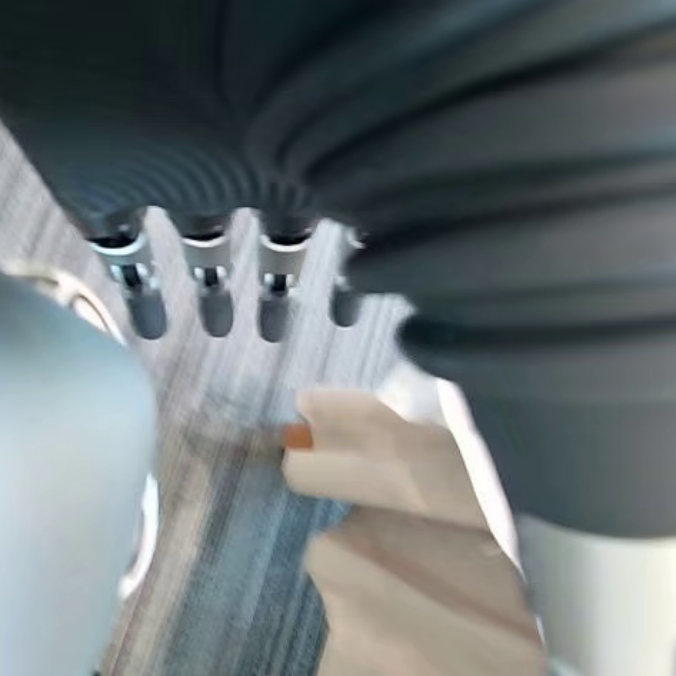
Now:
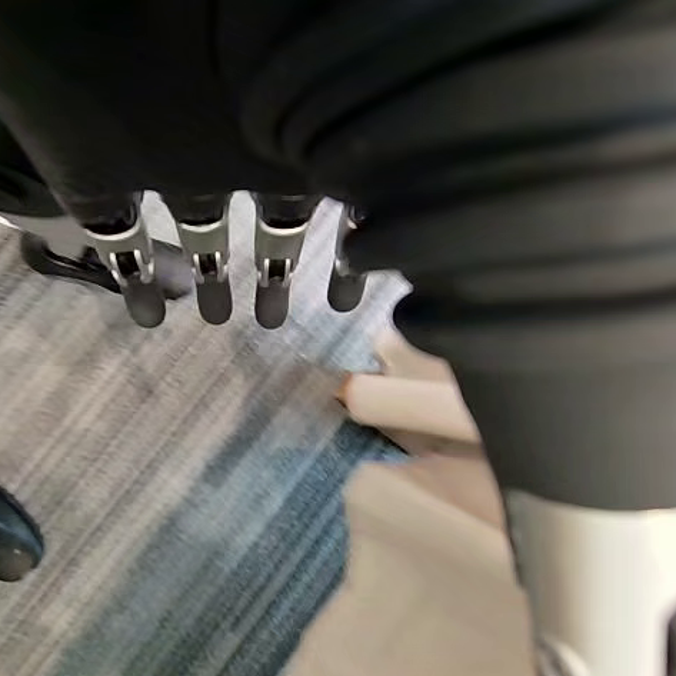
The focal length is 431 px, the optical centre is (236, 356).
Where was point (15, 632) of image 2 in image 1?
out of view
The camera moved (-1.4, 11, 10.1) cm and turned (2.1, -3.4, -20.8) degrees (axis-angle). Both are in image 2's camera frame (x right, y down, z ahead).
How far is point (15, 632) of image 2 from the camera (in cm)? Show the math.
Match in image 1: out of view, so can't triangulate
Estimated depth ≈ 53.8 cm
